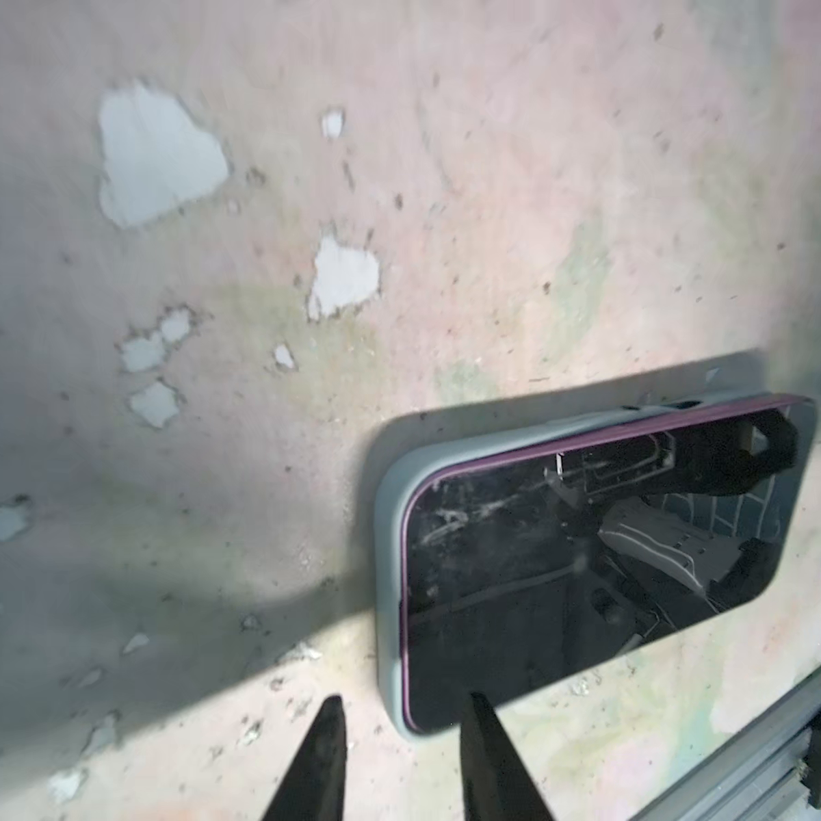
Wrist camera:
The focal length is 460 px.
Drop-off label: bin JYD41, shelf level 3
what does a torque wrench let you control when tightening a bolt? The tightening torque applied
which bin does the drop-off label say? The label says bin JYD41.
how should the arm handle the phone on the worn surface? Grip it gently by its side edges and avoid pressing on the screen.
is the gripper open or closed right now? Open, nothing between the fingers
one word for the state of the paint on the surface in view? Chipped
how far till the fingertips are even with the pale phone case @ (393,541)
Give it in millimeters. Approximately 19 mm.
